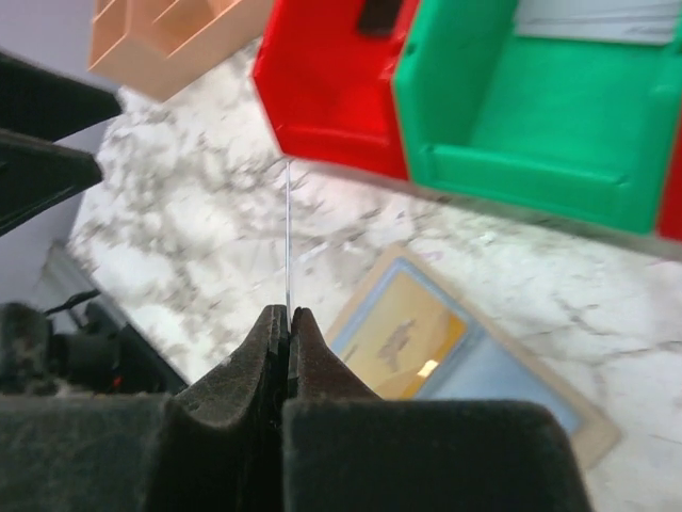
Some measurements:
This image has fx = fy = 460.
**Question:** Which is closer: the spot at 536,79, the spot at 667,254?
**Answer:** the spot at 667,254

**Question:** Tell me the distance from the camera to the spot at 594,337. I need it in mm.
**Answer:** 232 mm

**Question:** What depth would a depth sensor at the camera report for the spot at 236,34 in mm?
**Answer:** 441 mm

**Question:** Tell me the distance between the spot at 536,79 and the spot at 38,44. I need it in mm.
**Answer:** 615 mm

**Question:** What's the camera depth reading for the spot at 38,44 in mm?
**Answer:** 572 mm

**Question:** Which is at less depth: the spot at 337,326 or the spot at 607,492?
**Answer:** the spot at 607,492

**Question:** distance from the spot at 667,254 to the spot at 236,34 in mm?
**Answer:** 397 mm

